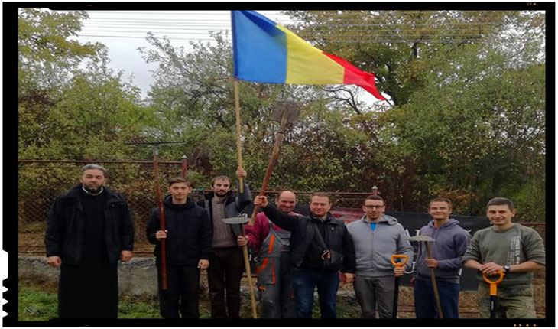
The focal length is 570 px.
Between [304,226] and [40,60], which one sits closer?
[304,226]

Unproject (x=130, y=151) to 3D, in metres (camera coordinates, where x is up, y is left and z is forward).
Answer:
(0.30, 3.37, 12.81)

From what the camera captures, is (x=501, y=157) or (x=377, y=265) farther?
(x=501, y=157)

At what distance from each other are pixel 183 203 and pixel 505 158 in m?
9.51

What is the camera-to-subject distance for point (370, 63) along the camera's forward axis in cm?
1886

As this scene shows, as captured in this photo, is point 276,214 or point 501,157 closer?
point 276,214

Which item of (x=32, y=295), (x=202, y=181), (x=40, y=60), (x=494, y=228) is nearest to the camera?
(x=494, y=228)

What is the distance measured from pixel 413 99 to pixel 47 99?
360 inches

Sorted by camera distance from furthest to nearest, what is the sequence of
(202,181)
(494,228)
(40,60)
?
1. (40,60)
2. (202,181)
3. (494,228)

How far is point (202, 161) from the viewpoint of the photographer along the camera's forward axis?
41.4 ft

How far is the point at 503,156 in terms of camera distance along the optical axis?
13.0m

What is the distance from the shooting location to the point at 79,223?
5.48 meters

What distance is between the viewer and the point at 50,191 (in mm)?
8531

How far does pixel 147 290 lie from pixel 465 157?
8.50 m

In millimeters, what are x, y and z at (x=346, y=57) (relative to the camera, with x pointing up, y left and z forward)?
(3303, -2095, 17516)

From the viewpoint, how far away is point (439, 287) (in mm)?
5801

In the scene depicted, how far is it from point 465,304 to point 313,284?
3.06 m

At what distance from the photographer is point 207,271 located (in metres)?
6.00

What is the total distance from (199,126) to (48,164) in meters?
5.10

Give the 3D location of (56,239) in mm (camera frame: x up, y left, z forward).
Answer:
(-722, 2152, 5480)

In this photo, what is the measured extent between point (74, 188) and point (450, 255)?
384 cm

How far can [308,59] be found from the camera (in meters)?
6.09

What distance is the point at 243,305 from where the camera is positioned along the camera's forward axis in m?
7.51
